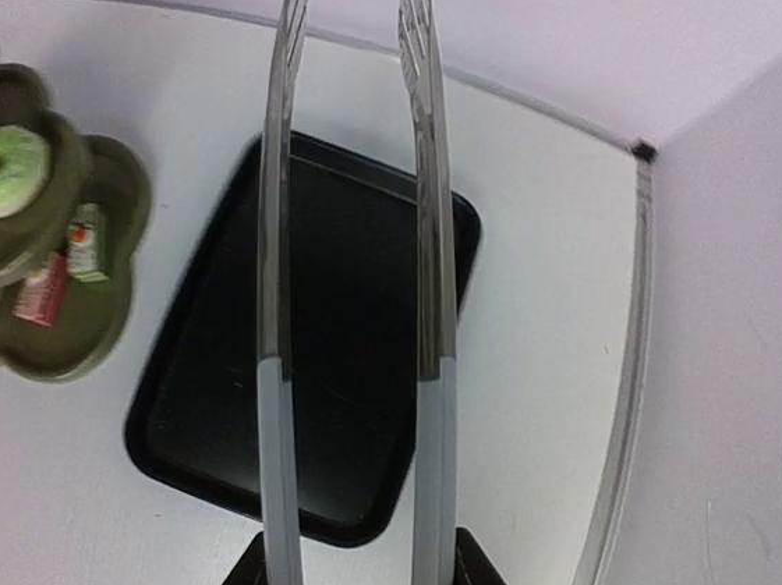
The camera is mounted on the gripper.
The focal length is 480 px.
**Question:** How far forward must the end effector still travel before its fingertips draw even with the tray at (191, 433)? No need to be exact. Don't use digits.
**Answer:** twenty-five centimetres

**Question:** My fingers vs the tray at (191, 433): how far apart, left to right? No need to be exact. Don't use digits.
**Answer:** left fifteen centimetres

